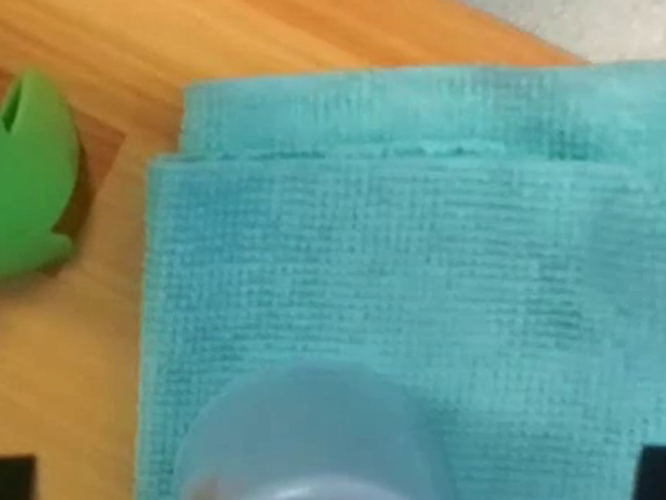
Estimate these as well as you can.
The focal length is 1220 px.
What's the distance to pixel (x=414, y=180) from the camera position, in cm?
22.1 cm.

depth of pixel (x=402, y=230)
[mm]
Its depth is about 222 mm.

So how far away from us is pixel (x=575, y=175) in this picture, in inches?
Maybe 8.4 in.

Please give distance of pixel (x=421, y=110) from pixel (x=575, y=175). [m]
My estimate is 0.029 m.

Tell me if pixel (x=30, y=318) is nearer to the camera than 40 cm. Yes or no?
Yes

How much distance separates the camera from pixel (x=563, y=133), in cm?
21.6 cm or so.

